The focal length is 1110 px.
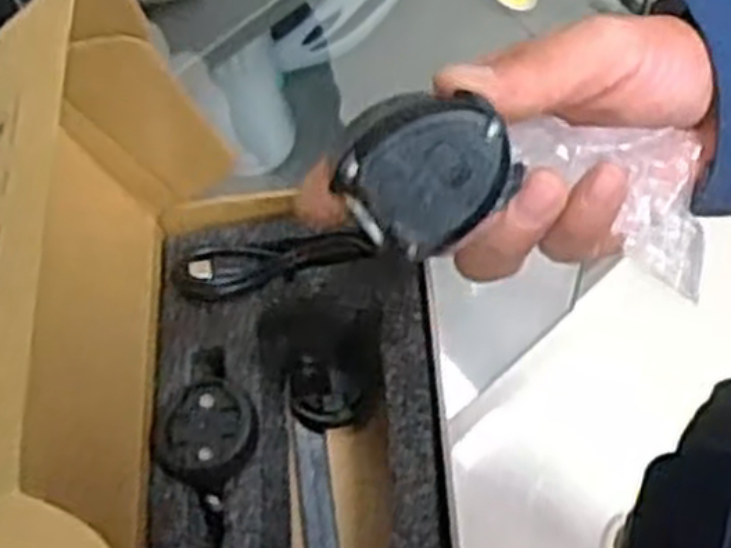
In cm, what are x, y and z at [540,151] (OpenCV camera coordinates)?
(5.6, -3.9, 34.9)

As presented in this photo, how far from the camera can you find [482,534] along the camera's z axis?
1.431 metres

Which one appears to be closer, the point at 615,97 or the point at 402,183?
the point at 402,183

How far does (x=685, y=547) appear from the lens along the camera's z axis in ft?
1.608

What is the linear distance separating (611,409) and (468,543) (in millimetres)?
266

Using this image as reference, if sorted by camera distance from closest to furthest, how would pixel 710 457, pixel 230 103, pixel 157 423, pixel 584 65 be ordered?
pixel 584 65 → pixel 157 423 → pixel 710 457 → pixel 230 103

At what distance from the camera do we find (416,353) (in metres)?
0.388

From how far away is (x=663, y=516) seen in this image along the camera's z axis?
1.684 ft

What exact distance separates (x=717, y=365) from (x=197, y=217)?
122.1cm

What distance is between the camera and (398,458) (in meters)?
0.370

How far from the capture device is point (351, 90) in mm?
1017

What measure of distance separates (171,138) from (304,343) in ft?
0.314

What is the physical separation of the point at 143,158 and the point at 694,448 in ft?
0.967

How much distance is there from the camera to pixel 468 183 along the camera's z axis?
278mm

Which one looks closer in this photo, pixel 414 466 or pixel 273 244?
pixel 414 466

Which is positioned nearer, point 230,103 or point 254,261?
point 254,261

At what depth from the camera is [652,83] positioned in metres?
0.364

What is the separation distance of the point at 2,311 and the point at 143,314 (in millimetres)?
140

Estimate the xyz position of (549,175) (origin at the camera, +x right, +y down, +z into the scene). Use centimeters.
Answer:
(5.8, -3.1, 34.5)

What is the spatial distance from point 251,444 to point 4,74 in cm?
14.3

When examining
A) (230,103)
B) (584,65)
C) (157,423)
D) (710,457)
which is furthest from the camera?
(230,103)

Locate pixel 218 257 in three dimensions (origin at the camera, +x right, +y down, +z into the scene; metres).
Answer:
(-0.055, -0.006, 0.422)

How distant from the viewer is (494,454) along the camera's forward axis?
4.868 feet
